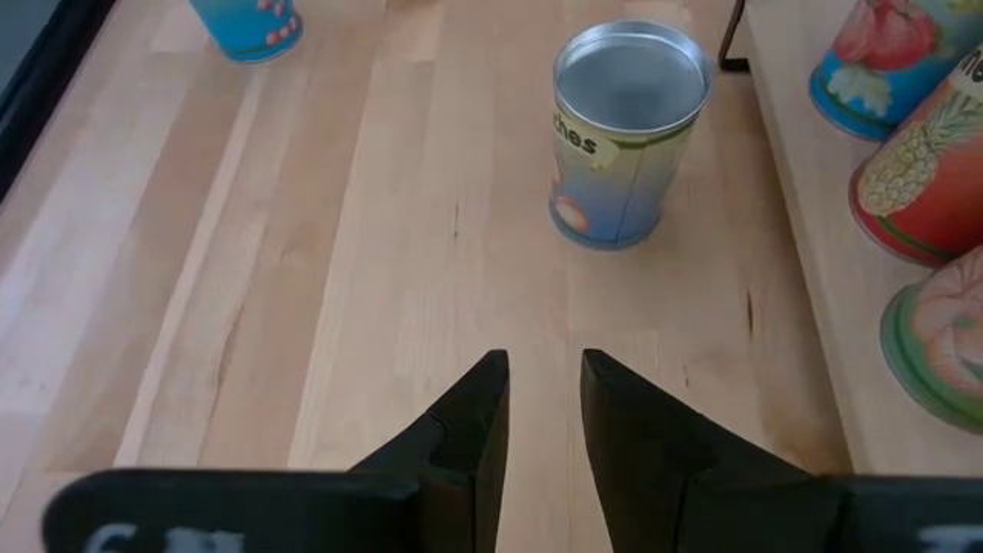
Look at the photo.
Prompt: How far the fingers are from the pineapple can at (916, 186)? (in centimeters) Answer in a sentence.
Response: The Euclidean distance from the gripper fingertips to the pineapple can at (916, 186) is 19.5 centimeters.

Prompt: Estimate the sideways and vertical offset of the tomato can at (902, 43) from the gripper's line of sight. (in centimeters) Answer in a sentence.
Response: Getting the TCP in line with the tomato can at (902, 43) takes 16.4 centimeters right and 7.9 centimeters up.

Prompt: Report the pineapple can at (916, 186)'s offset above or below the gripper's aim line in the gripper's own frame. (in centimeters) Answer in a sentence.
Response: The up/down offset of the pineapple can at (916, 186) from the tool axis, in the gripper's frame, is 2.3 centimeters up.

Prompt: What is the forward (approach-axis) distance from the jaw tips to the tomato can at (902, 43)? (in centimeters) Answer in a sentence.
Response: The along-axis distance from the fingertips to the tomato can at (902, 43) works out to 13.8 centimeters.

